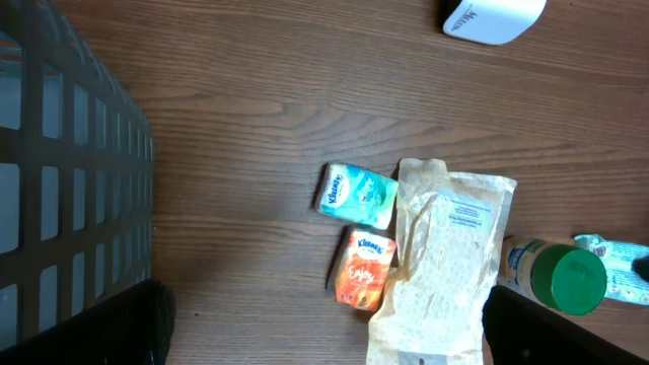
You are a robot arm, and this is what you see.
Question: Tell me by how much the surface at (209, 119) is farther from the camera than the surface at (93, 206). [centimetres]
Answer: 16.7 centimetres

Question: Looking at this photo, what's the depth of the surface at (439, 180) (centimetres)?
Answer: 34.2 centimetres

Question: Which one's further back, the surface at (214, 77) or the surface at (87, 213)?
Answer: the surface at (214, 77)

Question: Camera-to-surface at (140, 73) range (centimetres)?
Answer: 31.3 centimetres

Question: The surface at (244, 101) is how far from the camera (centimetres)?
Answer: 33.3 centimetres

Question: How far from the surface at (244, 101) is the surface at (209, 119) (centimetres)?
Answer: 3.9 centimetres

